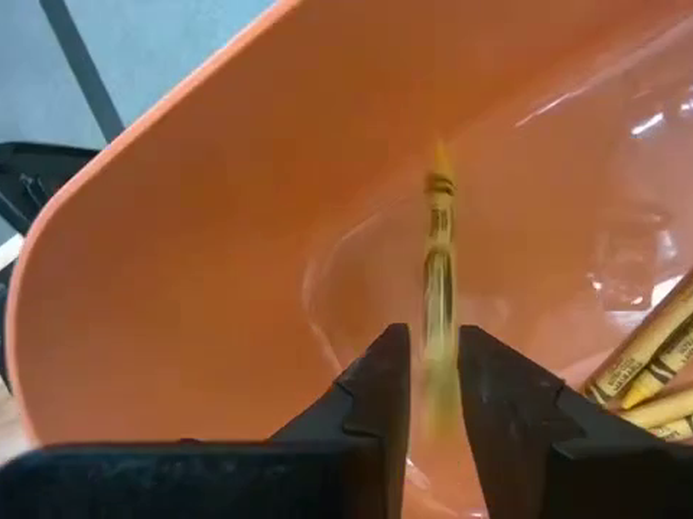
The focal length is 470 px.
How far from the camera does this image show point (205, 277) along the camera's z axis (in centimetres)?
15.9

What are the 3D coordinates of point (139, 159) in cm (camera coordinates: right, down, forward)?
(-4.4, -2.2, 10.6)

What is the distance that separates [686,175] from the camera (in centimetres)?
15.7

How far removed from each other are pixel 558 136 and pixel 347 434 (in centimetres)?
15.3

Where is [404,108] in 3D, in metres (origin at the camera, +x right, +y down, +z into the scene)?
(0.018, -0.046, 0.142)

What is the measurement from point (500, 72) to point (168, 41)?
1268 mm

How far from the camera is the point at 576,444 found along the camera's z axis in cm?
5.4

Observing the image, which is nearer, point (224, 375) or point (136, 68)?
point (224, 375)

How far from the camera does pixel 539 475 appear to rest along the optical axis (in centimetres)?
6.0

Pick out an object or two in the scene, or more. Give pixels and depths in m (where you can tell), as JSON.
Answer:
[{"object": "blurred yellow crayon", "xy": [435, 274]}, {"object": "orange bin", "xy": [202, 245], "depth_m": 0.151}]

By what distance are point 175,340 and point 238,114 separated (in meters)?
0.079

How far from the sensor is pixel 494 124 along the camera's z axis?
0.174 meters

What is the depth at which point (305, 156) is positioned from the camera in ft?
0.458

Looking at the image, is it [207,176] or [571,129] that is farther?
[571,129]

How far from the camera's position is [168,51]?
1216 mm

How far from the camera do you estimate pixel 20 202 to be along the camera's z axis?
230 millimetres

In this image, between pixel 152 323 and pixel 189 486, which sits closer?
pixel 189 486
